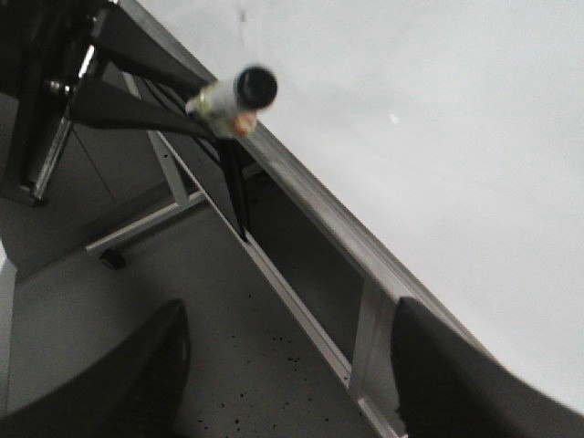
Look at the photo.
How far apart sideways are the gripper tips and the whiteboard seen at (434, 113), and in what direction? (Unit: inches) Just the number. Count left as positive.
-3.2
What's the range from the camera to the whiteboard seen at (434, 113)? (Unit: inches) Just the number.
10.2
